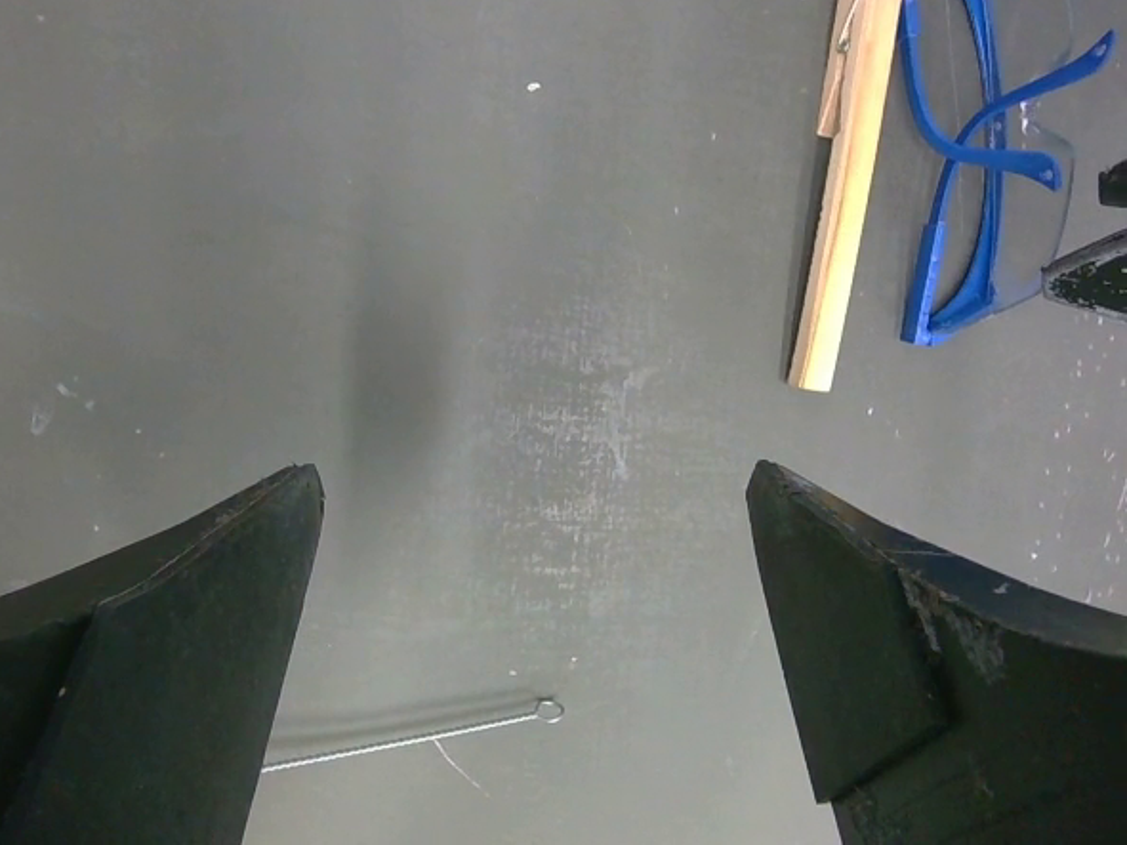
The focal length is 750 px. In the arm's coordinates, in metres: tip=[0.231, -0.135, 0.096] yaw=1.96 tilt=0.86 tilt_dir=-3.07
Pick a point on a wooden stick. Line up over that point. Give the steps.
Wooden stick: at (870, 25)
Spot straight below the gripper: (443, 433)
Offset right in the image ≈ 0.137 m
Offset up in the image ≈ 0.131 m
Image right, in the arm's axes = (cos(yaw), sin(yaw)) = (cos(1.96), sin(1.96)) = (-0.379, 0.925)
Image up, in the arm's axes = (-sin(yaw), cos(yaw)) = (-0.925, -0.379)
Move = offset right · image right + offset up · image up = 0.137 · (-0.379, 0.925) + 0.131 · (-0.925, -0.379) = (-0.173, 0.077) m
Goal = tip + move = (0.231, -0.135) + (-0.173, 0.077) = (0.058, -0.058) m
Length of the move = √((-0.173)² + 0.077²) = 0.189 m
Lined up before the move (within 0.02 m)? 0.189 ≥ 0.02, so no
